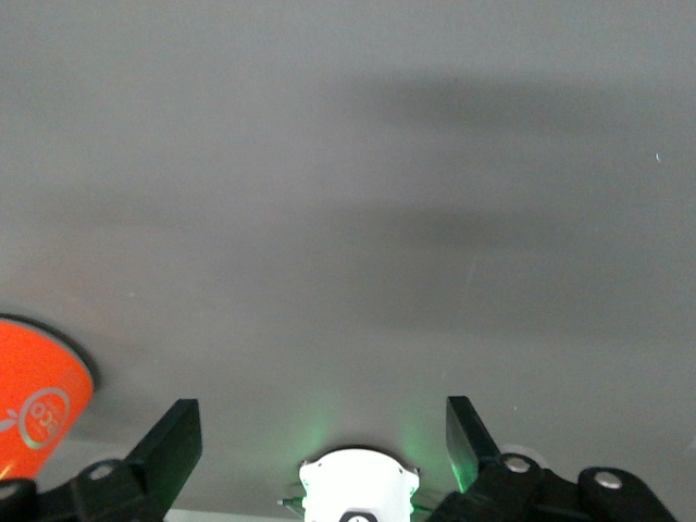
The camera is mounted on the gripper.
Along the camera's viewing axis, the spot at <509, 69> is 33 cm out.
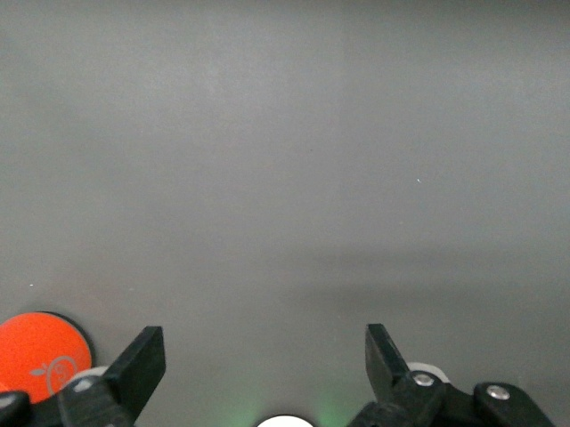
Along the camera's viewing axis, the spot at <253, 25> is 55 cm out.
